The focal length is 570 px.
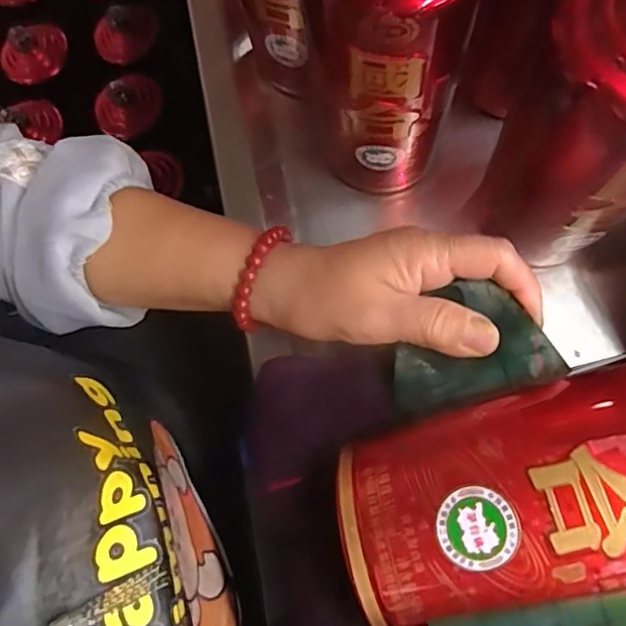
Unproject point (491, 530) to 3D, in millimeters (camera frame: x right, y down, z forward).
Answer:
(63, 74, 200)

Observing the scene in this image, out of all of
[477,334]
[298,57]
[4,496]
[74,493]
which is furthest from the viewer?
[298,57]

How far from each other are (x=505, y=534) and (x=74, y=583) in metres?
0.15

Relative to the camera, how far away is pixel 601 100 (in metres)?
0.21

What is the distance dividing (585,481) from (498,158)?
17.8 cm

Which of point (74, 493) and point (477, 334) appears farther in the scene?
point (477, 334)

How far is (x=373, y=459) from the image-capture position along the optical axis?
0.24 m

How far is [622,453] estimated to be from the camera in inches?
7.52

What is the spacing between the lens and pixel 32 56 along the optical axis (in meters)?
0.66

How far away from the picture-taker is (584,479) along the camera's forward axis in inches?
7.58

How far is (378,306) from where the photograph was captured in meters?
0.26

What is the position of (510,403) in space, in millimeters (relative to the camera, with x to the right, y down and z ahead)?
(81, 35, 229)

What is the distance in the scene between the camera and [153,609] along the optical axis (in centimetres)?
22.4

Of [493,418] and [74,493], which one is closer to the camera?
[74,493]

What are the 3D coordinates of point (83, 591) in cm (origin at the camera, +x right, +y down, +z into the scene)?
(-7.6, 9.3, 21.3)

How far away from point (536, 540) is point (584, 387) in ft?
0.20

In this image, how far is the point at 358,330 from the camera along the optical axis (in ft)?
0.87

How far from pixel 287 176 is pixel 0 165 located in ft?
0.53

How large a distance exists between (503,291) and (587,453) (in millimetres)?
92

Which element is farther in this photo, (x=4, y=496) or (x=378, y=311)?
(x=378, y=311)

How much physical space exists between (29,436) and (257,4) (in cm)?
23.9

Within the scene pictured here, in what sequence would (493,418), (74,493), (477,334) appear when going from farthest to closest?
(477,334) → (493,418) → (74,493)

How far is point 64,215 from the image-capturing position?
0.28 m
